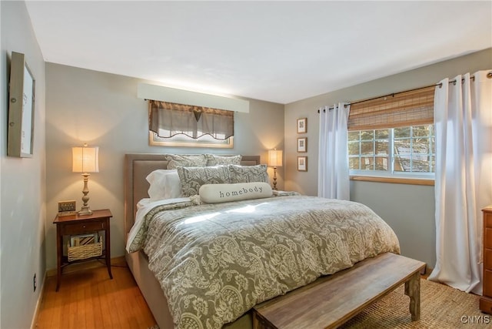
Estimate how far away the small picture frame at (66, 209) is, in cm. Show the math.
Endpoints: (58, 208), (76, 208)
Actual size ~ 19.7 cm
Size in pixels = 76 - 58 = 18 px
Focal length ~ 240 px
Distance = focal length * actual size / size in pixels = 240 * 19.7 / 18 = 262.7 cm
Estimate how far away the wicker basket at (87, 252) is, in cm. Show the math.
Endpoints: (67, 254), (103, 249)
Actual size ~ 36.2 cm
Size in pixels = sqrt((103 - 67)**2 + (254 - 249)**2) = 36 px
Distance = focal length * actual size / size in pixels = 240 * 36.2 / 36 = 241.3 cm
